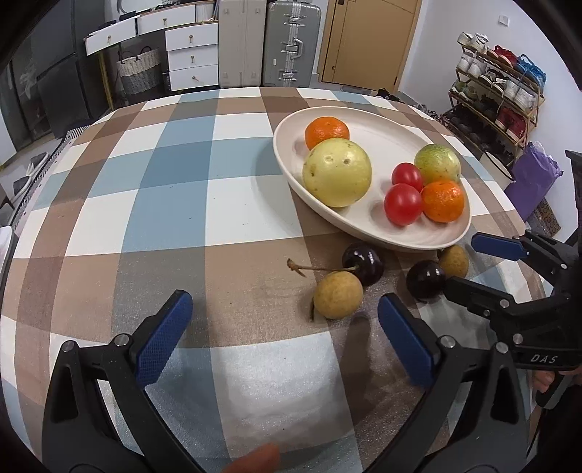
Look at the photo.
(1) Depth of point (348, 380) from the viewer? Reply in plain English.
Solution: Roughly 111 mm.
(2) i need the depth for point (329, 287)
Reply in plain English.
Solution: 122 mm.
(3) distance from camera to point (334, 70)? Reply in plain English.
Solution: 2193 mm.
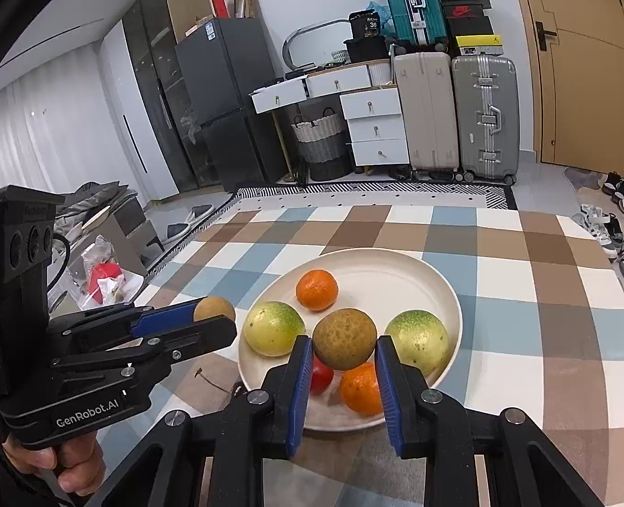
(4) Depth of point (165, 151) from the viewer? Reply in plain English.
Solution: Roughly 2955 mm.
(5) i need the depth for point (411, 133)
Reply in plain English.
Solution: 1646 mm.
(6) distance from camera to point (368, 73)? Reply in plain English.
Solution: 1507 mm.
